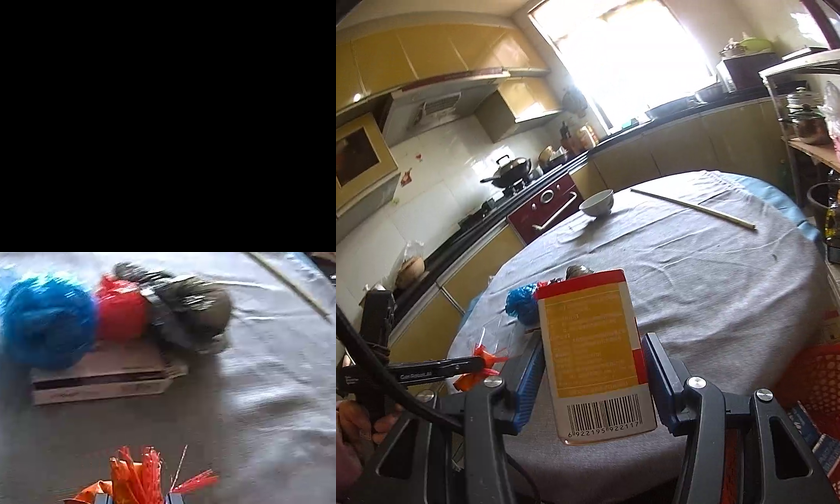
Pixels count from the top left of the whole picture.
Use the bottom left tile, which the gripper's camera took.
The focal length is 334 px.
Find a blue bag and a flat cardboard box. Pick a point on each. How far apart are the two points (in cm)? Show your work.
Blue bag: at (48, 320), depth ≈ 19.9 cm
Flat cardboard box: at (105, 374), depth ≈ 24.7 cm
Offset in the image plane ≈ 4.3 cm
Depth offset = 24.7 - 19.9 = 4.8 cm
Total distance = sqrt(offset in the image plane^2 + depth offset^2) = sqrt(4.3^2 + 4.8^2) = 6.4 cm
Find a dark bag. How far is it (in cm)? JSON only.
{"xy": [189, 306], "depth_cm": 23.2}
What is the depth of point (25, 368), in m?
0.255
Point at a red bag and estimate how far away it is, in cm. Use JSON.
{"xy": [121, 309], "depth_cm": 22.2}
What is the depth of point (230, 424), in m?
0.268
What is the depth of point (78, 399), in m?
0.243
